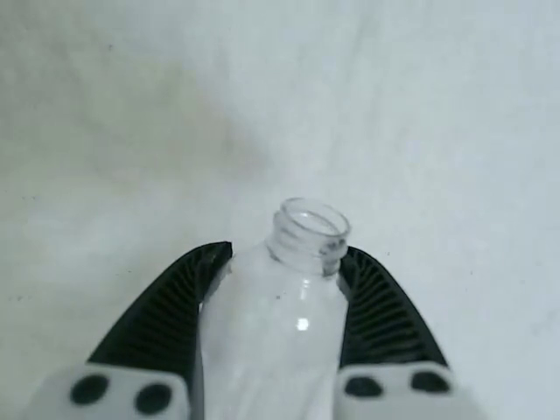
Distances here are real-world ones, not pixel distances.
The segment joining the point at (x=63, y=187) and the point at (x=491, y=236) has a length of 7.3 inches.
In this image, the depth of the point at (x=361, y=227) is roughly 6.9 inches.
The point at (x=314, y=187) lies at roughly 6.6 inches from the camera.
